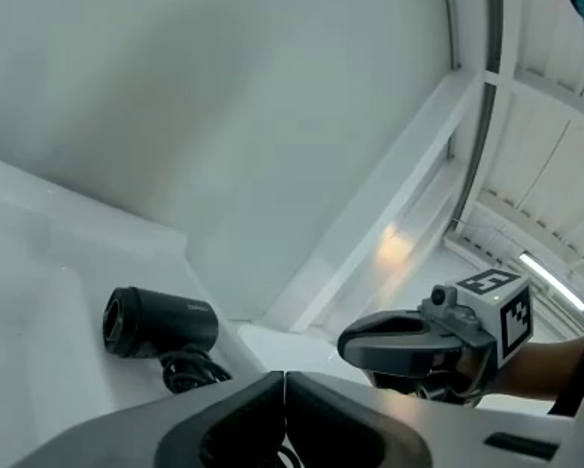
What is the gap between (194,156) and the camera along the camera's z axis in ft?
1.714

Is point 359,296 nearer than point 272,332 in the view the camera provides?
No

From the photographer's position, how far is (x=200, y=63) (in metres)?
0.416

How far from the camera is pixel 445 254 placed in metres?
3.497

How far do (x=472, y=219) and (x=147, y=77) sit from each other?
12.292 feet

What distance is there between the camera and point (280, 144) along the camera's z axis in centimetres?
68.7

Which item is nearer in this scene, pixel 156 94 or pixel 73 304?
pixel 73 304

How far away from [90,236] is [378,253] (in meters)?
1.980

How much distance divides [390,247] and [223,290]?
1.559m

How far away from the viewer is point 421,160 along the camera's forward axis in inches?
42.94

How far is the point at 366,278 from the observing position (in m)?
1.929

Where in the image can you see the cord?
(190, 370)

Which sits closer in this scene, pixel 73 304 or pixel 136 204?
pixel 73 304

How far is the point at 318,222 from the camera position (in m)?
1.081

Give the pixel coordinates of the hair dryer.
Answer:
[162,322]

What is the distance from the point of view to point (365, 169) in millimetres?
1095

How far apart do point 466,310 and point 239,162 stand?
2.000 feet

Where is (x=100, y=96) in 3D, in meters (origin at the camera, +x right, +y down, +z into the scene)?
(-0.351, -0.273, 0.316)

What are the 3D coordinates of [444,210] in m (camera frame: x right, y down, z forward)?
(1.891, -0.333, 2.560)
